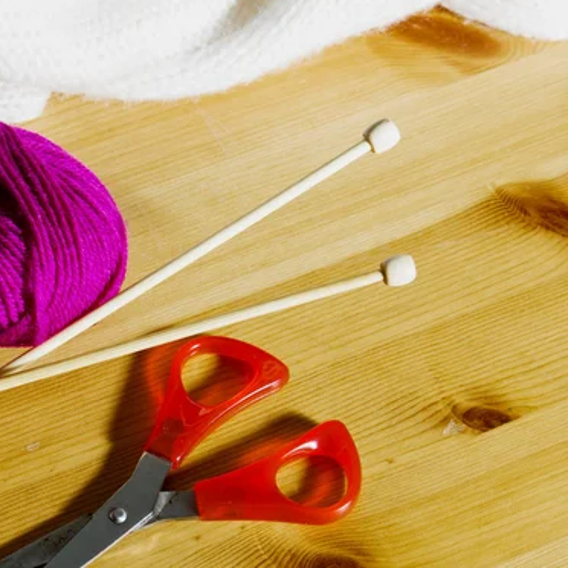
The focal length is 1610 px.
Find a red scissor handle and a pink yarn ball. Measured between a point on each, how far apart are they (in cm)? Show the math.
Red scissor handle: at (264, 487), depth: about 56.1 cm
Pink yarn ball: at (3, 232), depth: about 56.0 cm
Difference across the image: about 12.7 cm
Depth difference = 56.1 - 56.0 = 0.1 cm
Total distance = sqrt(difference across the image^2 + depth difference^2) = sqrt(12.7^2 + 0.1^2) = 12.7 cm
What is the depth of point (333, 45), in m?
0.69
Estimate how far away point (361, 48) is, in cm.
69.1
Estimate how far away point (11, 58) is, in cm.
63.2
